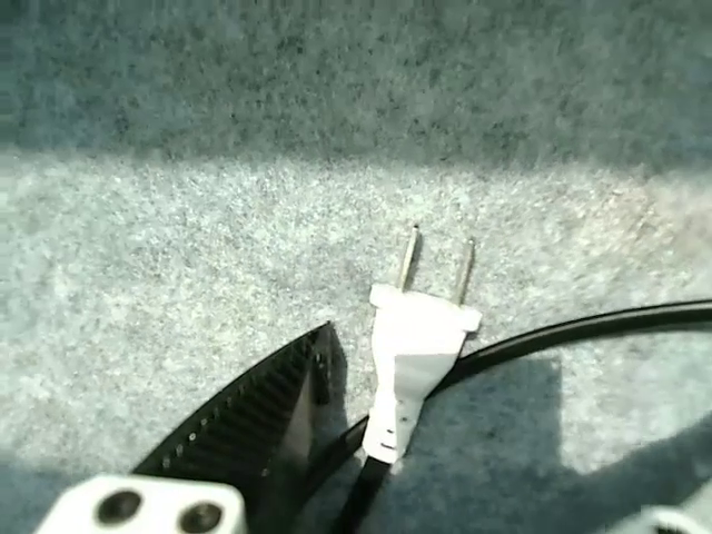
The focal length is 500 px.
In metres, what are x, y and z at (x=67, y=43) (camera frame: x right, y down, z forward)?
(-0.071, -0.055, 0.123)

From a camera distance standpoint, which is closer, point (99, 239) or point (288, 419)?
point (288, 419)

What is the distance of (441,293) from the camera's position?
0.116 m

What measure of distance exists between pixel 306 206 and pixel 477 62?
5.0 centimetres

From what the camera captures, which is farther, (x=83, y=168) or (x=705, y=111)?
(x=83, y=168)

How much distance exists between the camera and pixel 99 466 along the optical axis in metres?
0.134

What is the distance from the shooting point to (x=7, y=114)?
127mm

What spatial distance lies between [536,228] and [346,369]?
55 millimetres

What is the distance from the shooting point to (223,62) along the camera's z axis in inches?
4.68

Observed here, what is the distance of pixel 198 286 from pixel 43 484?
0.072m

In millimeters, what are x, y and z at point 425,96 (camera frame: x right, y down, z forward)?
(16, -38, 113)

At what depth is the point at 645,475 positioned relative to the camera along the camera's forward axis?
0.375 ft

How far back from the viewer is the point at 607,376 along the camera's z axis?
11.3cm

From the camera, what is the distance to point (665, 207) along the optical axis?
0.354 feet

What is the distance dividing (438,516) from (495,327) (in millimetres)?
49

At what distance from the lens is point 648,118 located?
0.107m
